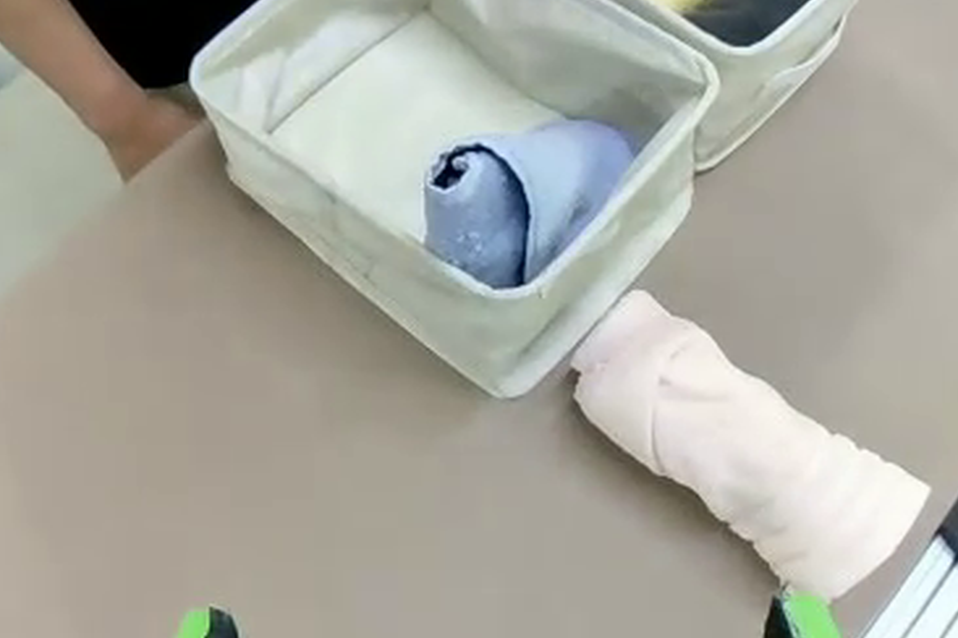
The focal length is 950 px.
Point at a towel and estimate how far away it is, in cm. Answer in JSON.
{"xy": [823, 505], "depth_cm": 51.5}
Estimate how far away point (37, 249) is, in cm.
159.7
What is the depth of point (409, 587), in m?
0.574
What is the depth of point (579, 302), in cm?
60.3
